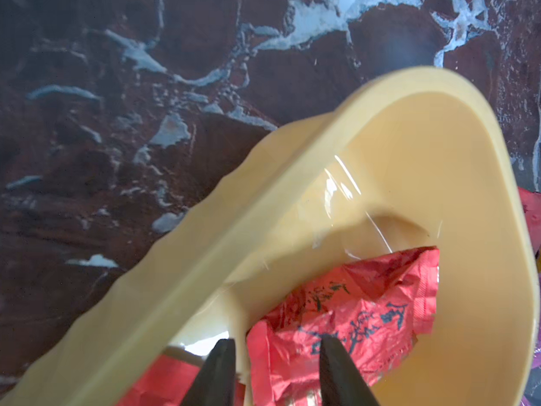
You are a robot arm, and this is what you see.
| the red tea bag at 370,303 offset from the jaw tips along pointing direction | 1 inch |
| the red tea bag at 370,303 left or right of hand | right |
